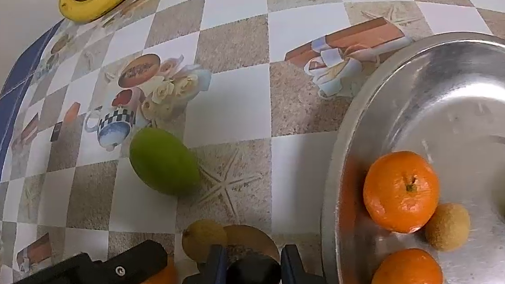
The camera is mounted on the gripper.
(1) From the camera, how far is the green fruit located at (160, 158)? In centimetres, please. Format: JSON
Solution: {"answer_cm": 16.1}
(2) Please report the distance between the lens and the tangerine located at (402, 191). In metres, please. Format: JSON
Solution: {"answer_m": 0.109}
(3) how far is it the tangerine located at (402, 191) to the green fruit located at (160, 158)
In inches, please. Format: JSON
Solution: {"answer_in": 5.3}
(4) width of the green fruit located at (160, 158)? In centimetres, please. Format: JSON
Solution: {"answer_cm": 3.5}
